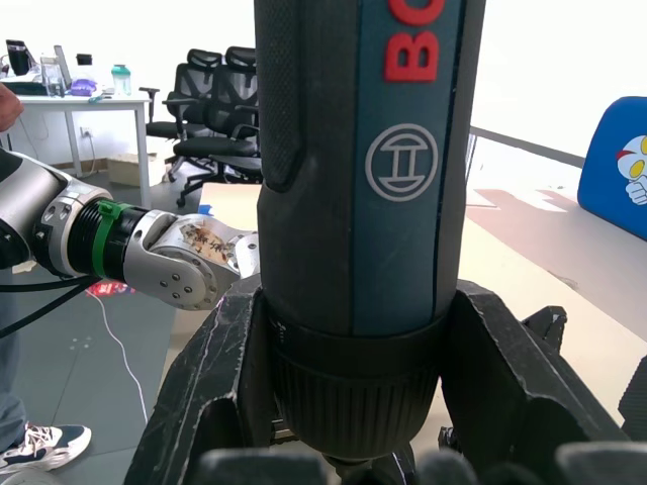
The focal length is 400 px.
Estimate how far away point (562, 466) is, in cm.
4.8
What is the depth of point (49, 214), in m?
0.258
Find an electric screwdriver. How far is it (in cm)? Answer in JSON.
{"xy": [367, 81], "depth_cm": 5.6}
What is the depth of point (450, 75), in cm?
5.9
